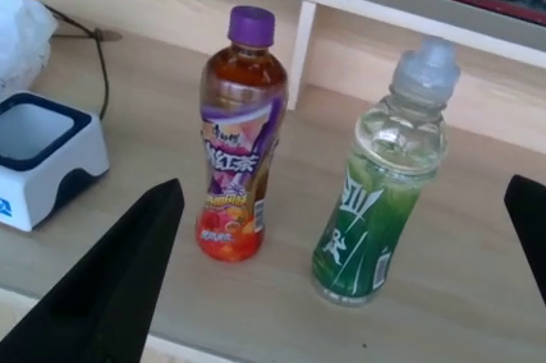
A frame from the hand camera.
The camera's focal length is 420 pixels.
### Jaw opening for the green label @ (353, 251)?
~0.057 metres.

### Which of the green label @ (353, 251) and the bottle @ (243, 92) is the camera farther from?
The green label.

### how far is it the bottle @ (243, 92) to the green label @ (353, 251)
~0.148 metres.

